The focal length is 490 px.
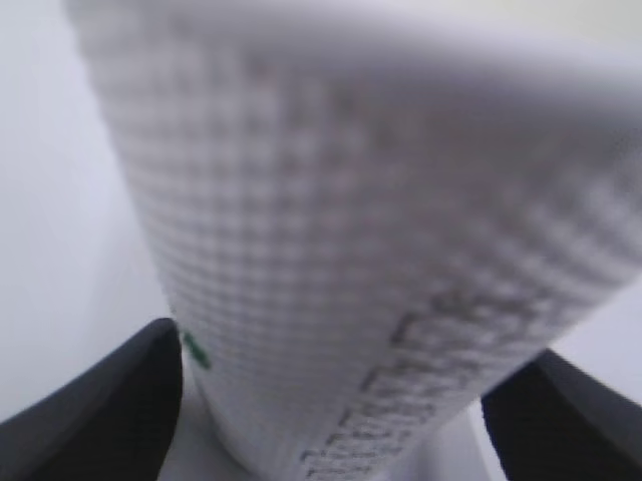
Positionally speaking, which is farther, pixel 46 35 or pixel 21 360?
pixel 46 35

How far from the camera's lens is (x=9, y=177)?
0.175 meters

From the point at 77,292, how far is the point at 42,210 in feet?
0.125

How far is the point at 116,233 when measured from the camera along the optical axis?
0.163 m

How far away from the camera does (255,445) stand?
0.324 ft

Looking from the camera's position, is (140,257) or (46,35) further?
(46,35)

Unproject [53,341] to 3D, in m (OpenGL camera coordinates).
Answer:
(-0.072, -0.032, -0.134)

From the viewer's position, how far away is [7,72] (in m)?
0.219

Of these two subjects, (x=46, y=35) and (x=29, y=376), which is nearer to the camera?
(x=29, y=376)

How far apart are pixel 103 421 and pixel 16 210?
0.372ft

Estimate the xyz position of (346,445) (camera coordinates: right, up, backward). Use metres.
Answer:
(0.004, -0.037, -0.082)

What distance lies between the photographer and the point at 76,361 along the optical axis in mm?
131

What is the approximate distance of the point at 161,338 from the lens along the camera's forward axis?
10.6cm

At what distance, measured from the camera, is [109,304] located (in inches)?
5.69

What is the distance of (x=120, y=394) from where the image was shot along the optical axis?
8.6 cm

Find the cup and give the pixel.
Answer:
(331, 230)

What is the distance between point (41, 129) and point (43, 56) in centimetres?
5.8

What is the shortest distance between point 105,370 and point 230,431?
3.0 cm
